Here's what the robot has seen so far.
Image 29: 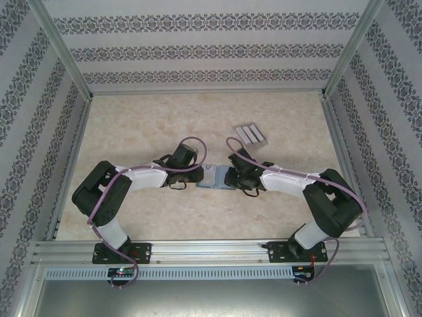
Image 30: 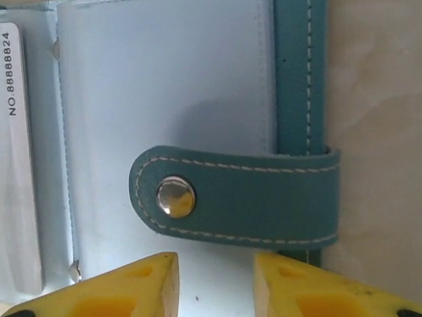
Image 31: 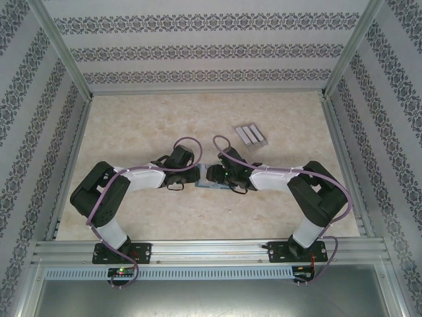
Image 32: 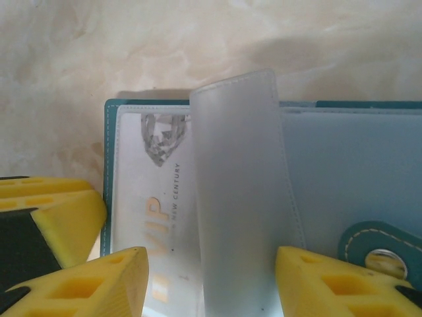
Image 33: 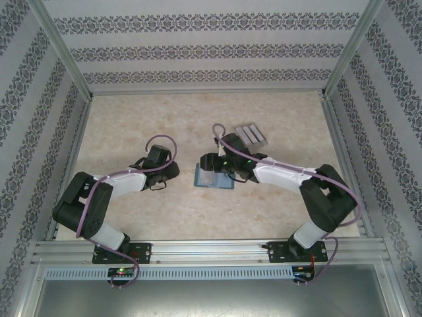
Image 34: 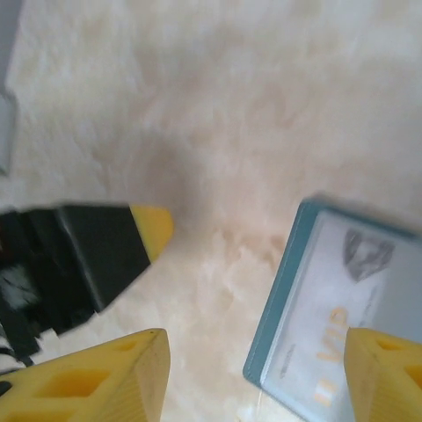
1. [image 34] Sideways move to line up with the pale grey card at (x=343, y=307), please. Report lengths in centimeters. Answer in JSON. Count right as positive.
{"right_cm": 4.1}
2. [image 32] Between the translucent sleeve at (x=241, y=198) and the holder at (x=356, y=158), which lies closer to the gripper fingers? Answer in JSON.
{"answer": "translucent sleeve"}
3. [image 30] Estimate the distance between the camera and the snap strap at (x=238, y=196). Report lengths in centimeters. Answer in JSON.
{"answer_cm": 8.5}
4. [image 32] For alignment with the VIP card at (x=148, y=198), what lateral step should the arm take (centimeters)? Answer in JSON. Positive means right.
{"right_cm": -2.8}
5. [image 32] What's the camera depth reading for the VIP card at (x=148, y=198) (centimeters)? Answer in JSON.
{"answer_cm": 11.4}
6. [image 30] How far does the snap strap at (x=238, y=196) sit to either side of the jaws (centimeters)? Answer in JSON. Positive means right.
{"right_cm": 0.5}
